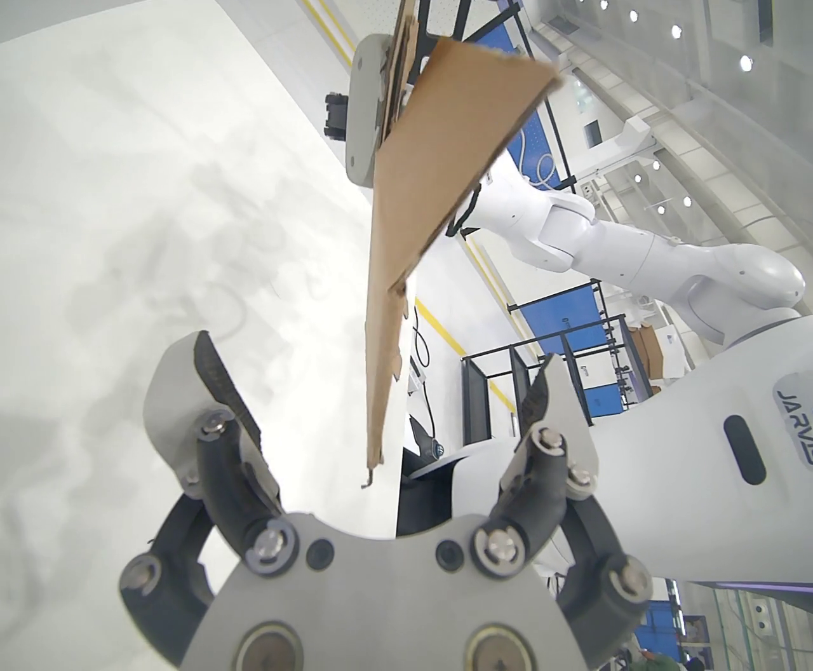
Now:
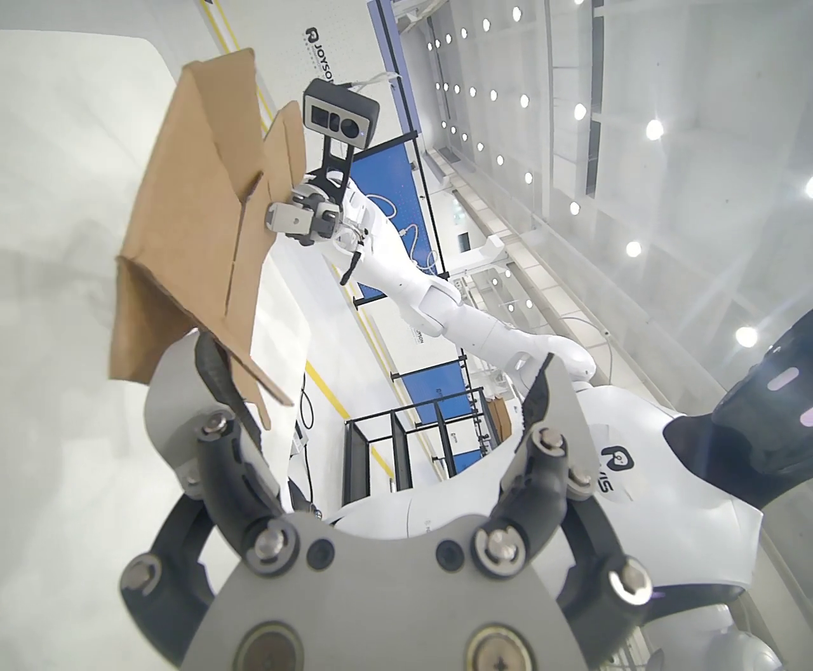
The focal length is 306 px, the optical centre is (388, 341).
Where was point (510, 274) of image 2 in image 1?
[659, 166]
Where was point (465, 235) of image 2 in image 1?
[594, 124]
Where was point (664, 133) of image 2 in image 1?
out of view
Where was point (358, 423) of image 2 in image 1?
[475, 359]
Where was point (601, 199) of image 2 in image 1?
[783, 47]
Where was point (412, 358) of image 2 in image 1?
[532, 286]
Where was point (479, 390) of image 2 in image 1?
[619, 318]
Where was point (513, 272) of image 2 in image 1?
[664, 163]
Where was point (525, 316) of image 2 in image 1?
[682, 218]
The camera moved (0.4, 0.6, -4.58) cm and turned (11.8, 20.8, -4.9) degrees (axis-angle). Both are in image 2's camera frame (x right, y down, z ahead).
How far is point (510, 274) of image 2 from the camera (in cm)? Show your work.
In image 1: (659, 166)
Lens distortion: too large to triangulate
Depth by eye ≈ 591.0 cm
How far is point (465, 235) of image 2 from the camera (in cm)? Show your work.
In image 1: (594, 124)
Lens distortion: too large to triangulate
Depth by eye ≈ 598.8 cm
